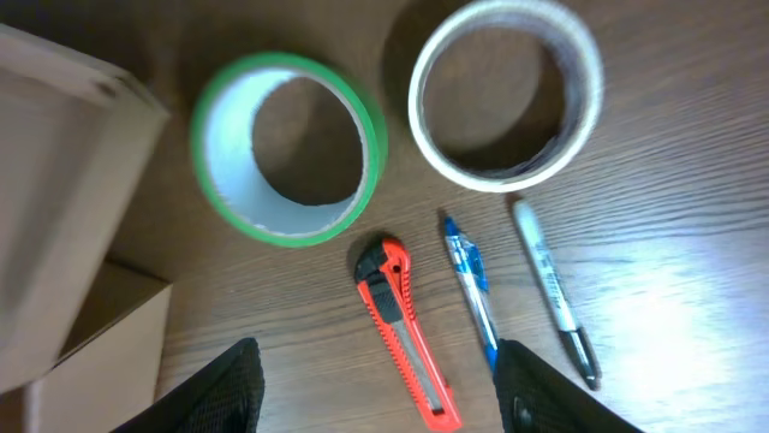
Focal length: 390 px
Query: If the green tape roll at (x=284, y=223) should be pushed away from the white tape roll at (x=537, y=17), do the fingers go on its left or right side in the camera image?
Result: Right.
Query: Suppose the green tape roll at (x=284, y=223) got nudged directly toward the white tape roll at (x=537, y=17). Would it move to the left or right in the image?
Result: Right.
